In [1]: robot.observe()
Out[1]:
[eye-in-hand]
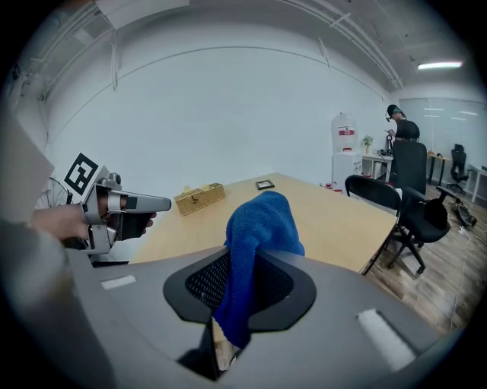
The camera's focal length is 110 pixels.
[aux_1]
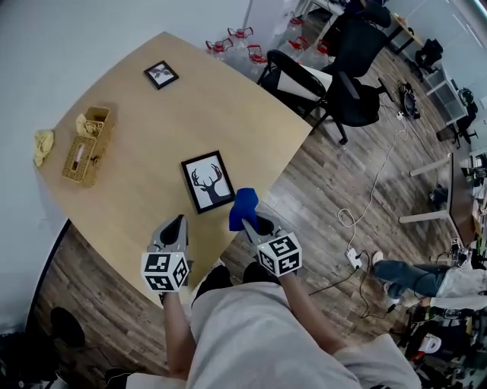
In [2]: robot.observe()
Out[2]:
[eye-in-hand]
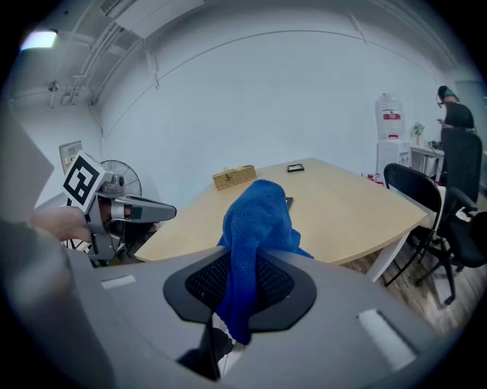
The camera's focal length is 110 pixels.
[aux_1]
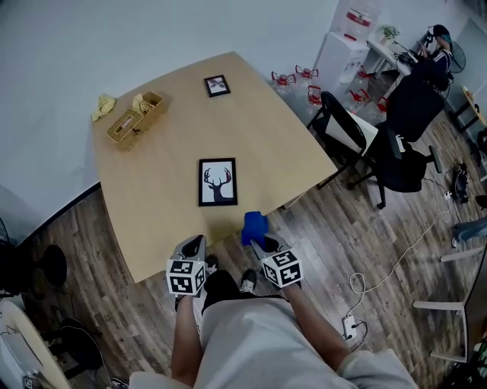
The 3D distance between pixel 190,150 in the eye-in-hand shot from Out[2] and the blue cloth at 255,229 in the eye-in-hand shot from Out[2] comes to 129.7 cm.
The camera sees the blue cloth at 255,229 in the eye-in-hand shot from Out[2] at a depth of 9.9 cm.
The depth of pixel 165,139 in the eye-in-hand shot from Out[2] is 113.2 cm.
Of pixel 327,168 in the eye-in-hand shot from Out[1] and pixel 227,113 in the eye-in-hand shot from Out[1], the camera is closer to pixel 227,113 in the eye-in-hand shot from Out[1].
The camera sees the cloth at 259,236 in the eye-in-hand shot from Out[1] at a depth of 9.7 cm.
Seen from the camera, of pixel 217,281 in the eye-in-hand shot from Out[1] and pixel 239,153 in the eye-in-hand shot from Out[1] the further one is pixel 239,153 in the eye-in-hand shot from Out[1].
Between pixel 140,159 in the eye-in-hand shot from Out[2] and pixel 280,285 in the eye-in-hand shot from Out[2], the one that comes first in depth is pixel 280,285 in the eye-in-hand shot from Out[2].
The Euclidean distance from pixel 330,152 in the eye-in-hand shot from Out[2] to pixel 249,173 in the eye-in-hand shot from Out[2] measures 85.9 cm.
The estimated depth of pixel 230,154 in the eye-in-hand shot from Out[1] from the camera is 99.4 cm.
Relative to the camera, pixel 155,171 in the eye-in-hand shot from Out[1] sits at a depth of 87.5 cm.
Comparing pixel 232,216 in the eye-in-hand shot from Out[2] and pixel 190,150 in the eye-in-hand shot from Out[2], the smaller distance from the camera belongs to pixel 232,216 in the eye-in-hand shot from Out[2].
